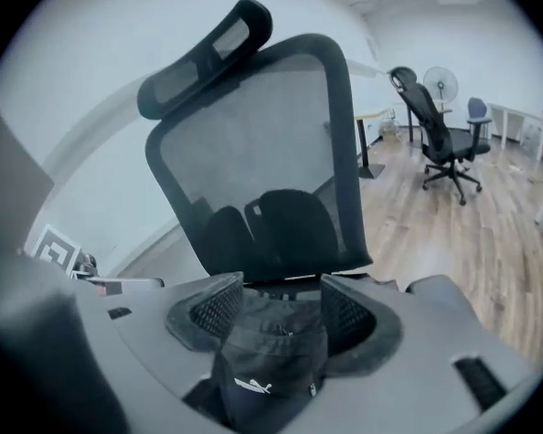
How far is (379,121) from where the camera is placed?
1.838 m

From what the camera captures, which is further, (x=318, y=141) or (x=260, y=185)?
(x=260, y=185)

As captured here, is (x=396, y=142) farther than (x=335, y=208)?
Yes

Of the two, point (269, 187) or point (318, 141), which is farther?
point (269, 187)

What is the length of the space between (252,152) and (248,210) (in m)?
0.112

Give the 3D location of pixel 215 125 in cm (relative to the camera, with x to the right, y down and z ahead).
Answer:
(-11.2, -17.6, 22.8)

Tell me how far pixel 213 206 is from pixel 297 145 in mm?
210

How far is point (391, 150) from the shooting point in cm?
156.3

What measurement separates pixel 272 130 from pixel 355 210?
7.84 inches

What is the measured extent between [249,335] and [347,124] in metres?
0.502

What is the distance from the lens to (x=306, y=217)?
0.250 meters

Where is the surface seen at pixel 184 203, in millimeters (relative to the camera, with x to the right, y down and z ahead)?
(-211, -31, 304)

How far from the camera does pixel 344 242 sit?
25.1cm

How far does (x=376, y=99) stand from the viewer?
162.0 cm

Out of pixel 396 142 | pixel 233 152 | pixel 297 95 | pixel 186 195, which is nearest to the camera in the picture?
pixel 297 95

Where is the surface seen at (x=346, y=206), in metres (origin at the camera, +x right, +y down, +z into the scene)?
(0.130, -0.017, 0.221)

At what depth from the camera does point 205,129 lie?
23.6 cm

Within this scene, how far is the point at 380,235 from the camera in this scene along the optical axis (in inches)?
31.47

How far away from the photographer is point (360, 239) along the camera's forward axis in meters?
0.237

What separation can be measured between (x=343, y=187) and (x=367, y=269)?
0.751 m

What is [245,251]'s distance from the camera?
1.028 ft

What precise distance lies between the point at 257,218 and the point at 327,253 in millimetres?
163

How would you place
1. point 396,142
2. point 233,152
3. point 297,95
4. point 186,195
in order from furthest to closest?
point 396,142, point 186,195, point 233,152, point 297,95
